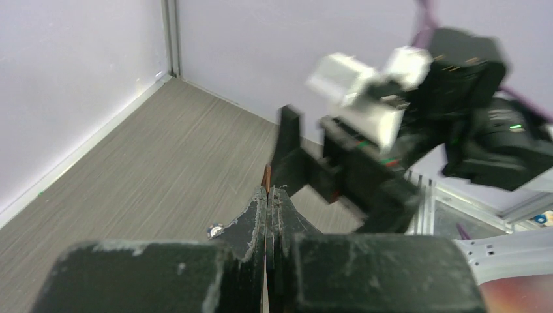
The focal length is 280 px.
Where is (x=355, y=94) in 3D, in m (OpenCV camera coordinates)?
(0.049, -0.039, 0.175)

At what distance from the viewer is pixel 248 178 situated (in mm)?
660

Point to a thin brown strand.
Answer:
(266, 176)

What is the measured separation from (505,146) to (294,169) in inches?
7.16

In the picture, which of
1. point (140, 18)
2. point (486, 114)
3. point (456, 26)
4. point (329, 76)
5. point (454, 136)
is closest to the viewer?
point (329, 76)

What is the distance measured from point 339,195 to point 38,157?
0.584 metres

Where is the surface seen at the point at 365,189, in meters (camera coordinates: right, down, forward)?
(0.071, 0.026, 0.223)

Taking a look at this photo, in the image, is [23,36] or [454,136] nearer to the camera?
[454,136]

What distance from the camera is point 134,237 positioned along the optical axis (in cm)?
53.0

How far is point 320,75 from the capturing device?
188 mm

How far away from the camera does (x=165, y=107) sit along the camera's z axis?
28.89 inches

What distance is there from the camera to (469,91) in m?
0.222

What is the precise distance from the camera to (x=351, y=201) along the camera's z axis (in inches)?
10.36

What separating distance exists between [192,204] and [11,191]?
32.2cm

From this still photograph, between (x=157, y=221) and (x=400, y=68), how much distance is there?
530 mm

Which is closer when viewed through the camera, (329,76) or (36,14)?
(329,76)

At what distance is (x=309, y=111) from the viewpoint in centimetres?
76.6

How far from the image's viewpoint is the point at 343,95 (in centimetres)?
17.6
